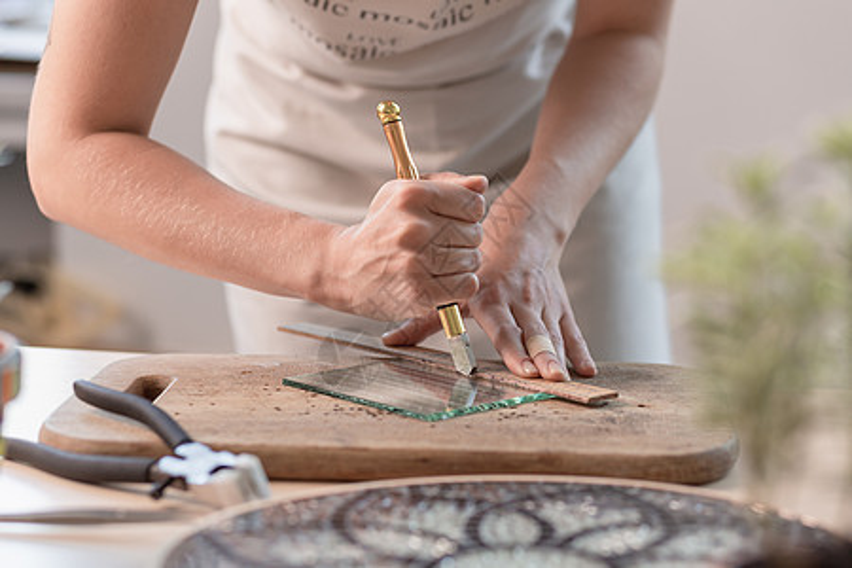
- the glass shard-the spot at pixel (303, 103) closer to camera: the glass shard
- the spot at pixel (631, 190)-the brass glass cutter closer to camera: the brass glass cutter
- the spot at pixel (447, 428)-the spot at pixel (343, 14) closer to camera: the spot at pixel (447, 428)
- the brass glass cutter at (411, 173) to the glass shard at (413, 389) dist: 145 mm
